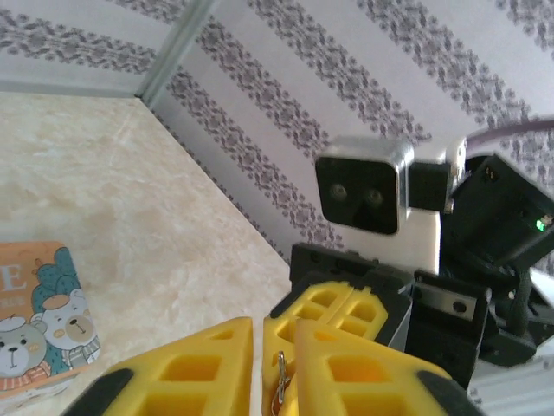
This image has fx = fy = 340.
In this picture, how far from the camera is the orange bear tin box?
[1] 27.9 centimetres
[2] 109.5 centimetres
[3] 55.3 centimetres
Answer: 1
